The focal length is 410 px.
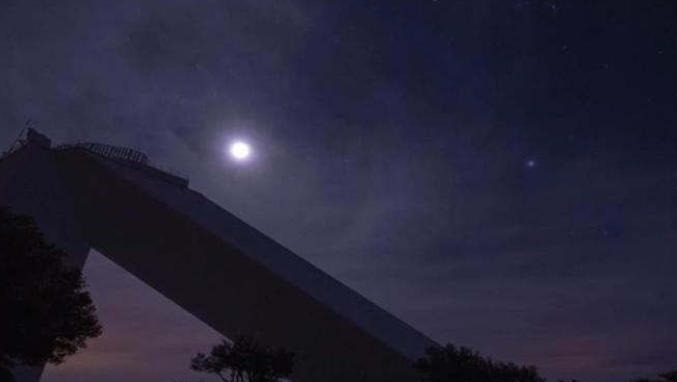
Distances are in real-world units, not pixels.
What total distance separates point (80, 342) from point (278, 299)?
10302 millimetres

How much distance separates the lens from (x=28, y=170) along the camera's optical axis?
23.9m

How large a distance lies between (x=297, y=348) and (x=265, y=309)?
293 cm

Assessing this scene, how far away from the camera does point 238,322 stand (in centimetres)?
2585

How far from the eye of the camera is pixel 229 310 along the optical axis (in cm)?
2587

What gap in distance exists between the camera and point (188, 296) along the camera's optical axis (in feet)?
89.3

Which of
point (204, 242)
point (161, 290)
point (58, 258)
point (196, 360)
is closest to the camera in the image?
point (58, 258)

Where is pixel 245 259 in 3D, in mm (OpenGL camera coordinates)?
(-5259, -3901, -22783)

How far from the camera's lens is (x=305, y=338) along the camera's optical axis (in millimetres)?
23155

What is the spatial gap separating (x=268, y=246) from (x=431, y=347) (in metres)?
10.7

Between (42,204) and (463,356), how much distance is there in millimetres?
25420

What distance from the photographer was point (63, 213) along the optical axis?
85.7ft

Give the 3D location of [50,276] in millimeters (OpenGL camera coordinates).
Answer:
(-10320, -3068, -14012)

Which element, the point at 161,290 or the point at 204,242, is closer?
the point at 204,242

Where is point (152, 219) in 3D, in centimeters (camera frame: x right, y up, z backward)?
(-1150, -177, -2460)

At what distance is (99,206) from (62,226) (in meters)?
2.66

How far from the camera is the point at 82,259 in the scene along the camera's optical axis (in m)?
27.2

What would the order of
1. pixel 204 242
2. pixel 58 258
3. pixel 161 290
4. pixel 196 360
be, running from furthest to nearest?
1. pixel 161 290
2. pixel 204 242
3. pixel 196 360
4. pixel 58 258

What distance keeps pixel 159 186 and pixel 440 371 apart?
18.7m

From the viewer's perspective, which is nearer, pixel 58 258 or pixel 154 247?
pixel 58 258

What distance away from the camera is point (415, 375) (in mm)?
20075

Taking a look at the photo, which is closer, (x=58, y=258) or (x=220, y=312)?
(x=58, y=258)

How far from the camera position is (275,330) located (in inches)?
948
